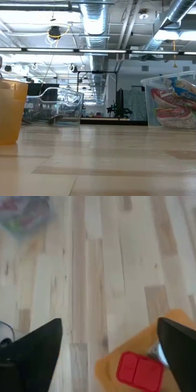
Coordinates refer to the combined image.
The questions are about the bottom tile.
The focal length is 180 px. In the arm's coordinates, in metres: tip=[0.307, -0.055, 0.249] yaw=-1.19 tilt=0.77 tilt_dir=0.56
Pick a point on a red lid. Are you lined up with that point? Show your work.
Red lid: at (139, 370)
Going straight down, the gripper lands at: (123, 353)
Error right in the picture ≈ 0.022 m
Error up in the picture ≈ -0.025 m
Picture right, in the arm's axes = (cos(yaw), sin(yaw)) = (cos(-1.19), sin(-1.19)) = (0.372, -0.928)
Picture up, in the arm's axes = (-sin(yaw), cos(yaw)) = (0.928, 0.372)
Move = error right × picture right + error up × picture up = 0.022 × (0.372, -0.928) + (-0.025) × (0.928, 0.372) = (-0.015, -0.030) m
Goal = tip + move = (0.307, -0.055) + (-0.015, -0.030) = (0.292, -0.085) m
Length of the move = √((-0.015)² + (-0.030)²) = 0.034 m
Lined up (within 0.02 m)? 0.034 ≥ 0.02, so no
